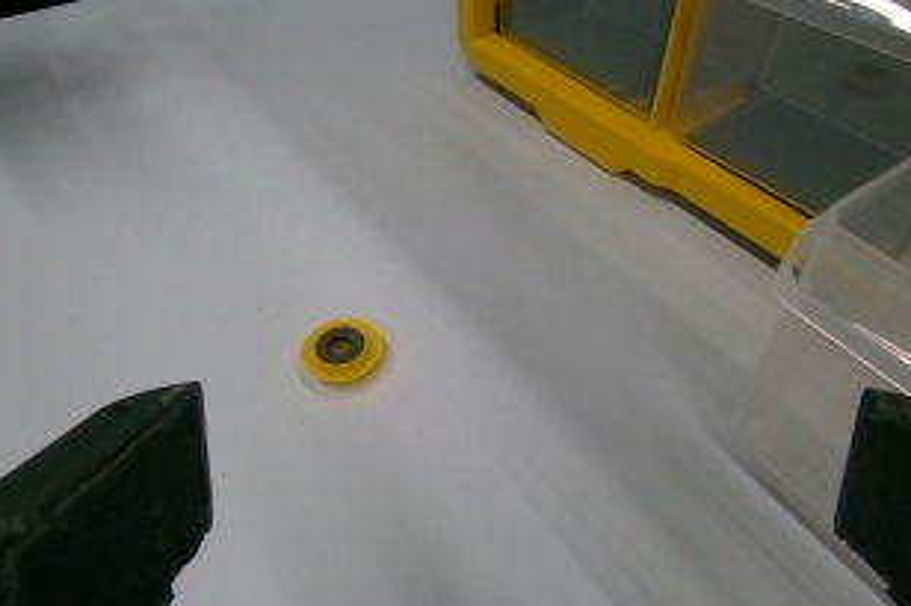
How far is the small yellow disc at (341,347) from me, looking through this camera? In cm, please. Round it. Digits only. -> 24
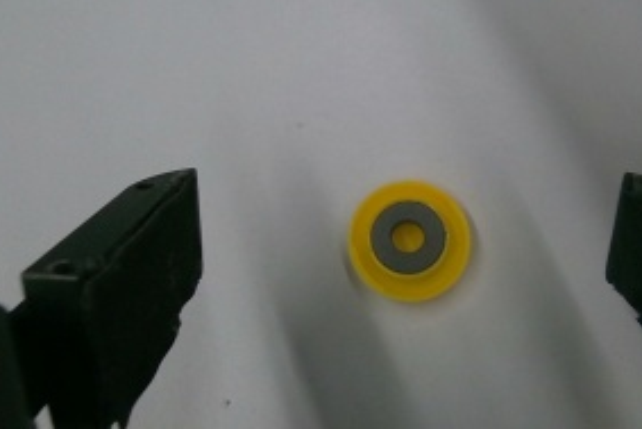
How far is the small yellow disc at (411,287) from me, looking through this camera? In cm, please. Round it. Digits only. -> 12
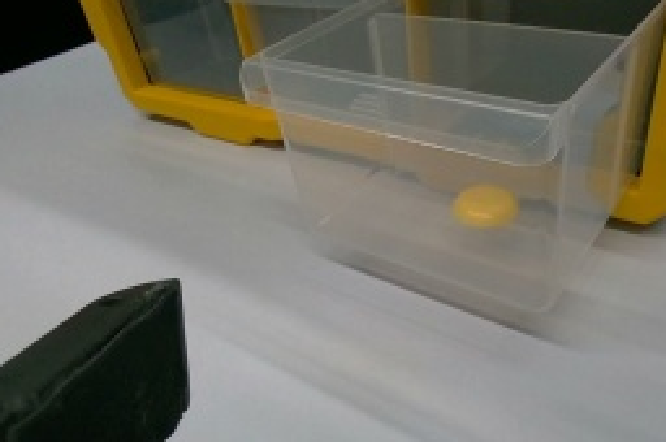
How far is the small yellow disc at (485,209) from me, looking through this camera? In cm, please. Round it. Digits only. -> 18
